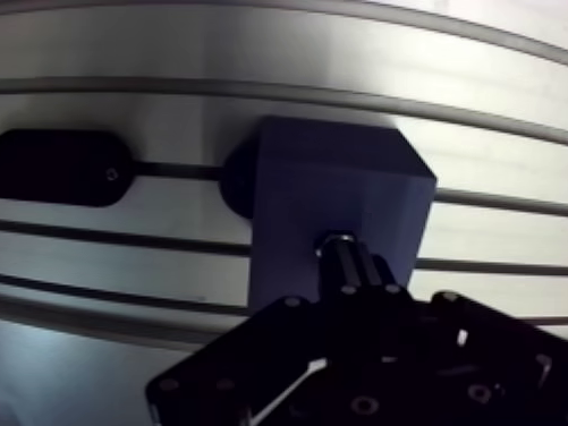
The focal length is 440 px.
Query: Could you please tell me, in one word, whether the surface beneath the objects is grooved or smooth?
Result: Grooved
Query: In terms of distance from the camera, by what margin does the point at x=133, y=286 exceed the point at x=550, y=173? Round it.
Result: 4 cm
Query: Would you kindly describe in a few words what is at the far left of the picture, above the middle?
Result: A dark, round-ended flat piece
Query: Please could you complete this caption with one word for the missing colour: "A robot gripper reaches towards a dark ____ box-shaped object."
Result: Blue
